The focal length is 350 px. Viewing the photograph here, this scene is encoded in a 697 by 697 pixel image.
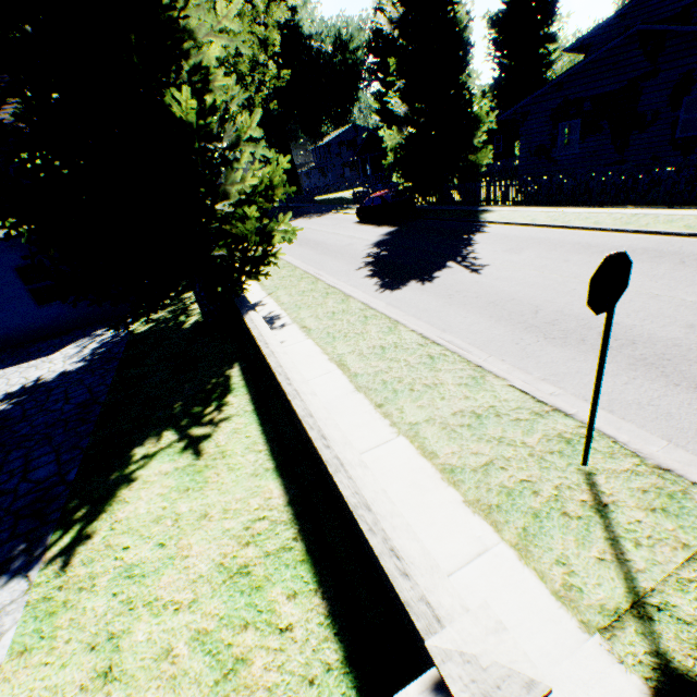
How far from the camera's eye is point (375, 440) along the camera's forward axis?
475 centimetres

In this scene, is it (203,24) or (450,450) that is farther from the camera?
(203,24)

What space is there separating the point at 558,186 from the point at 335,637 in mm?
19414

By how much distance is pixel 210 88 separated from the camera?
9.06m

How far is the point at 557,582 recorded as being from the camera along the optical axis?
288 cm

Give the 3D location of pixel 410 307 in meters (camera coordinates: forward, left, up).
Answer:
(8.97, -1.58, 1.05)

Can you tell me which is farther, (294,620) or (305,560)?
(305,560)

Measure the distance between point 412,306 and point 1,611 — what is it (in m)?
8.44

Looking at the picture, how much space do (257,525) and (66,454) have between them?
423 cm

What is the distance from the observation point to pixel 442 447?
4418 mm

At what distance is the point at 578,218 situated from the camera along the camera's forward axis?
13.5 m

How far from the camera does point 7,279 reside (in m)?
11.9

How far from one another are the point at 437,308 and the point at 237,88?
7126 mm

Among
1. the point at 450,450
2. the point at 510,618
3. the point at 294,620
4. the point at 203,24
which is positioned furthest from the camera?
the point at 203,24

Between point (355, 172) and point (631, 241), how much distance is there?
64598 mm

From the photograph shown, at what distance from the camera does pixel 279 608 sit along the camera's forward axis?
10.5 feet

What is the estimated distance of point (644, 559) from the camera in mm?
2916

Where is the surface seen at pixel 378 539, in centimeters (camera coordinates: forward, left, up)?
(275, -24, -151)

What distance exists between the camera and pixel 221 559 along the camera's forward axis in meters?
3.72

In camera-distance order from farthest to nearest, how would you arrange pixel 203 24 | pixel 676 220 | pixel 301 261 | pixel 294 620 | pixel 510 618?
pixel 301 261 > pixel 676 220 > pixel 203 24 > pixel 294 620 > pixel 510 618

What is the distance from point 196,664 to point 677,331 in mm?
7992

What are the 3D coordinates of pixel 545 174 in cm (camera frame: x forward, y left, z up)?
(2038, -1149, 1016)

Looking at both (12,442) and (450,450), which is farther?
(12,442)
